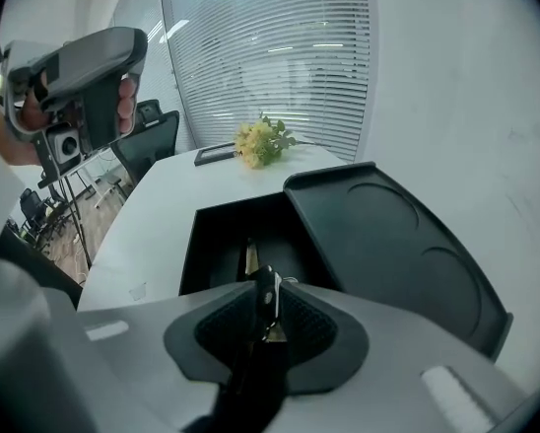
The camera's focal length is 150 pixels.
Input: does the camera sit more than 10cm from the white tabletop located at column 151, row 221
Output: yes
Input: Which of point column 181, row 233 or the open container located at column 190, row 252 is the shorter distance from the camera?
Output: the open container located at column 190, row 252
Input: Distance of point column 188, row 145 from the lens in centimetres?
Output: 110.1cm
